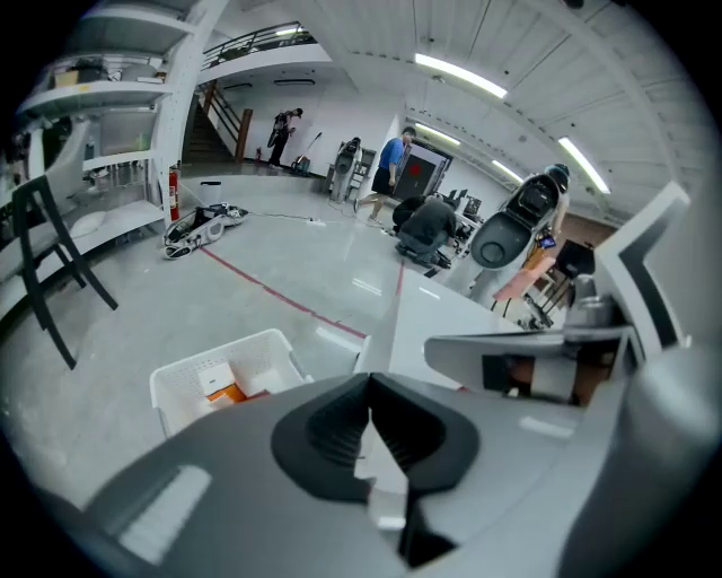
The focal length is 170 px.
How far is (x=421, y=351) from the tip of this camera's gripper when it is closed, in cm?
17.5

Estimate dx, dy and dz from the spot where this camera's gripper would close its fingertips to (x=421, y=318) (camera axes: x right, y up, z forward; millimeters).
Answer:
(102, -7, 219)

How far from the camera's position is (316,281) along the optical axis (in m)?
0.998

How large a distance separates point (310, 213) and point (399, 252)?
1.208m

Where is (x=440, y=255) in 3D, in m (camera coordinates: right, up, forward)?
(0.969, 0.434, 2.110)

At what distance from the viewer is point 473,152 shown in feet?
11.517

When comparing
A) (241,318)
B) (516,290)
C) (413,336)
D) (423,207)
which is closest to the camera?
(413,336)

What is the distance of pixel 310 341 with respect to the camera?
0.675m

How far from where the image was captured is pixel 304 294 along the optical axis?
34.58 inches

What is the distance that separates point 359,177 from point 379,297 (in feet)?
10.842

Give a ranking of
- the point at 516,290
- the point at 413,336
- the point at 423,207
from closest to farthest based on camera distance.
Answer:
the point at 413,336 < the point at 516,290 < the point at 423,207

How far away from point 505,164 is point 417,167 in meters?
3.184

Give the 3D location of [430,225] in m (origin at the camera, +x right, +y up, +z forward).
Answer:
(0.630, 0.628, 1.569)

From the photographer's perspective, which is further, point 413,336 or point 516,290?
point 516,290

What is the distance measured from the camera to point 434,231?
1592 millimetres

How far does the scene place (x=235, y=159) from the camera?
2631 millimetres

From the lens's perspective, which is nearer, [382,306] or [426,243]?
[382,306]

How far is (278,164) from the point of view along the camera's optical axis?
319.3cm

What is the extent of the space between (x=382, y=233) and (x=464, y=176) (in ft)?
14.604

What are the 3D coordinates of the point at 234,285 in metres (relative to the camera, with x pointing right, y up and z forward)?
(-0.667, 0.019, 0.735)

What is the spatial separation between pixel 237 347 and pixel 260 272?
0.635 m

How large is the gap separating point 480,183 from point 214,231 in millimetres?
6472

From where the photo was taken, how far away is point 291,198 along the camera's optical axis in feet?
7.679

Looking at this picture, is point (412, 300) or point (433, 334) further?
point (412, 300)

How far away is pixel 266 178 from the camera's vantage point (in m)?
2.010

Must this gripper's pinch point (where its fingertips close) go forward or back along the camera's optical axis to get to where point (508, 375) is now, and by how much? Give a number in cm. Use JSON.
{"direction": "back", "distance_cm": 4.0}

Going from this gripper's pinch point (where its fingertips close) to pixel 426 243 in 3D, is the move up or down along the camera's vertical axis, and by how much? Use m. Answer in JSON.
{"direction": "up", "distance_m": 0.507}
